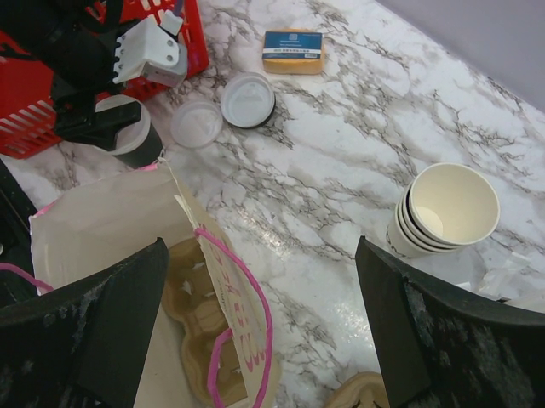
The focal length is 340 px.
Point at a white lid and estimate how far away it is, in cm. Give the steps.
Position in the image: (249, 93)
Edges: (221, 100), (274, 100)
Size in the image = 274 − 221 = 53 px
Real size ≈ 9.0 cm
Distance from the camera = focal length × real size / size in the image = 340 × 9.0 / 53 = 57.7 cm
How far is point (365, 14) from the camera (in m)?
0.627
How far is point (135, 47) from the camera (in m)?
0.335
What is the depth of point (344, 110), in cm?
56.7
